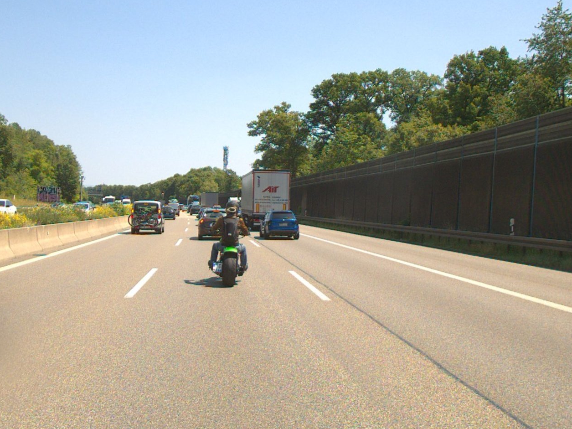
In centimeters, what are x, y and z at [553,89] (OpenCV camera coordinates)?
(2720, -1212, 7668)

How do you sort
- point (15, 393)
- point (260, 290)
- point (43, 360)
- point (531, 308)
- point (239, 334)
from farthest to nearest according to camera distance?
point (260, 290) > point (531, 308) > point (239, 334) > point (43, 360) > point (15, 393)

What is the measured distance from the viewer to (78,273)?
16.9 meters

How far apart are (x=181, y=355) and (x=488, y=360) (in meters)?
3.17

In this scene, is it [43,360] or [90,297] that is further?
[90,297]

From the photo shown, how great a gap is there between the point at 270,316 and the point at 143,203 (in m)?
31.3

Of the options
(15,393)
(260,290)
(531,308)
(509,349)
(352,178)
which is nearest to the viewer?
(15,393)

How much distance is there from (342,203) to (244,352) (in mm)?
56808

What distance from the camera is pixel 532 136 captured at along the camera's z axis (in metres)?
28.1

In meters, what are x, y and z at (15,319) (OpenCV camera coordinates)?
(-3.67, 1.36, 9.78)

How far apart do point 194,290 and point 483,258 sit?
13.6 metres

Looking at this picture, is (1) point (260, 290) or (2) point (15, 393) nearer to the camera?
(2) point (15, 393)

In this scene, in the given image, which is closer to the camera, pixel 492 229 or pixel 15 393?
pixel 15 393

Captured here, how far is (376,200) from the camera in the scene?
5208 cm

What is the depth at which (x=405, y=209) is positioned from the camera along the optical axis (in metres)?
44.6

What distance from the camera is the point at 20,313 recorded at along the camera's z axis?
10322 mm

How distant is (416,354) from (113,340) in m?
3.42

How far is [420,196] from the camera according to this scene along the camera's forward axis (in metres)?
41.6

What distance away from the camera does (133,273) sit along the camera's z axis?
17.0 meters

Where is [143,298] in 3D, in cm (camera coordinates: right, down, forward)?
(-239, 135, 1223)

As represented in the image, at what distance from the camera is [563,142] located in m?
25.5

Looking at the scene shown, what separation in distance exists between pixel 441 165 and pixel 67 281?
26926 mm

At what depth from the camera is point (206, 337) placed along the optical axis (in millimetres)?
8705
